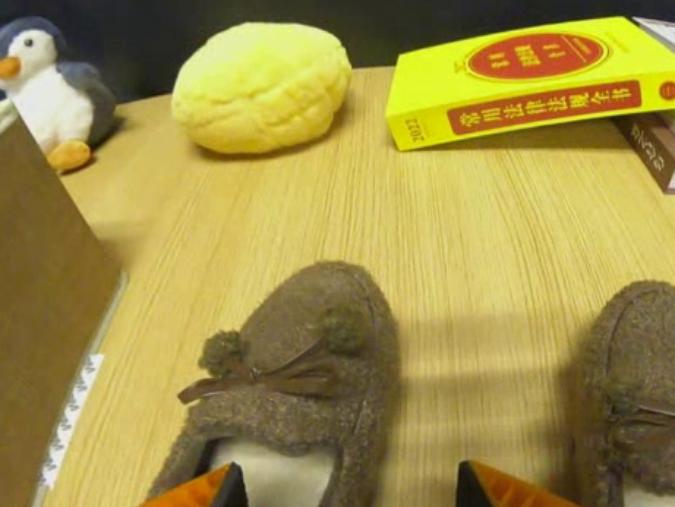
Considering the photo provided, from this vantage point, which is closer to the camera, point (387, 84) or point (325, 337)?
point (325, 337)

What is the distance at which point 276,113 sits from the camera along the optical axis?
39.4 centimetres

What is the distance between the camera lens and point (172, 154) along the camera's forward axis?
49.0 centimetres

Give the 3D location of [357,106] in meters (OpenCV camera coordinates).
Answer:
(0.021, -0.181, 0.493)

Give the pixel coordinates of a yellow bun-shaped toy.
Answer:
[261,85]

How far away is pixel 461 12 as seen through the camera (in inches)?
21.94

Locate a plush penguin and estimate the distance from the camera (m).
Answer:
(46, 93), 0.451 m

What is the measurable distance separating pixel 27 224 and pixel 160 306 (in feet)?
0.388

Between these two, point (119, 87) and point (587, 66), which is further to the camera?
point (119, 87)

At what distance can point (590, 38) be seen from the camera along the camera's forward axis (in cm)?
38.3

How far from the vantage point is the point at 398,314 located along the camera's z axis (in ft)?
0.943

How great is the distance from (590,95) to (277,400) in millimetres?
351

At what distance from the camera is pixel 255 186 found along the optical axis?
414 mm

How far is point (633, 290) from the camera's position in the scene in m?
0.203

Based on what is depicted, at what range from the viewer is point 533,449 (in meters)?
0.209

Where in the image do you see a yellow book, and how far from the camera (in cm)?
(536, 82), 34.8 cm

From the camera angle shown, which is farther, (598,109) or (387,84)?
(387,84)

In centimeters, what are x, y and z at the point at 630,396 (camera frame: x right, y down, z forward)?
(11.2, 6.1, 15.1)

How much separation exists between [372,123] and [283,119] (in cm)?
10.2

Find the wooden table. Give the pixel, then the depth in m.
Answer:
[486, 232], 0.326 m

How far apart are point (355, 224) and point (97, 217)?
10.11 inches
